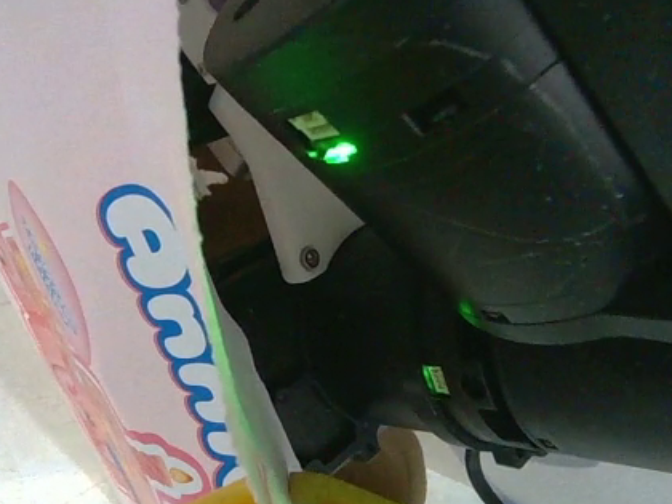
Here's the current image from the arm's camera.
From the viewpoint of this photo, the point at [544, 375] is 4.6 in away.
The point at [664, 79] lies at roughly 2.6 in from the camera.
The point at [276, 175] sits 6.2 in from the camera.
